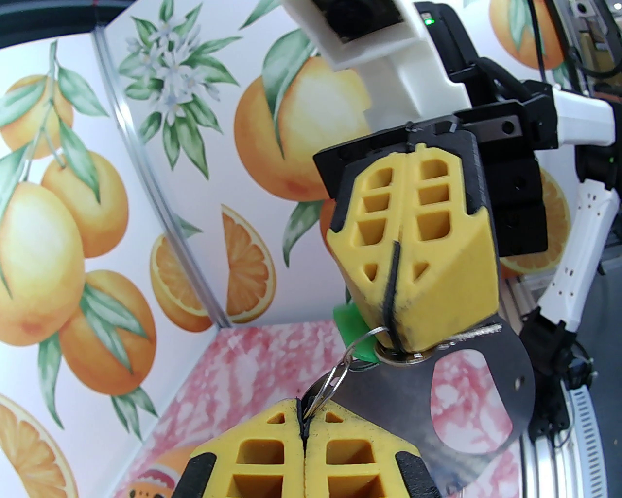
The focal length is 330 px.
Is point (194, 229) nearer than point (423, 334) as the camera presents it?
No

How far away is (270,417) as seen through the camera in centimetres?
7.7

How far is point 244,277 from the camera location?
836 millimetres

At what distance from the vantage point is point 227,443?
6.4 centimetres

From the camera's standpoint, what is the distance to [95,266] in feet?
1.928

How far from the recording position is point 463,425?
39.2 centimetres

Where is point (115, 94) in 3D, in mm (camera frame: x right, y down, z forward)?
(-476, -393, 650)

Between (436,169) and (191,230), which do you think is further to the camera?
(191,230)

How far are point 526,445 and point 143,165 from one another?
3.158 feet

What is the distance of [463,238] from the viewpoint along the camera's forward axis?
0.076m

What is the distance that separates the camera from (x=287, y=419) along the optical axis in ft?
0.252

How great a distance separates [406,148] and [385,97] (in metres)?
0.037

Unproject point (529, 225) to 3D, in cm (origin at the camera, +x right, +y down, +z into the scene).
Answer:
(9.8, -1.1, 11.6)

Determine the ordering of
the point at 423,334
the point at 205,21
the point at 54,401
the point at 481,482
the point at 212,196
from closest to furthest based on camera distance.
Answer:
the point at 423,334, the point at 481,482, the point at 54,401, the point at 205,21, the point at 212,196

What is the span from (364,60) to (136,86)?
2.535 ft

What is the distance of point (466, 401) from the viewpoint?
1.408 feet

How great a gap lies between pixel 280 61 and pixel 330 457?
0.644 m
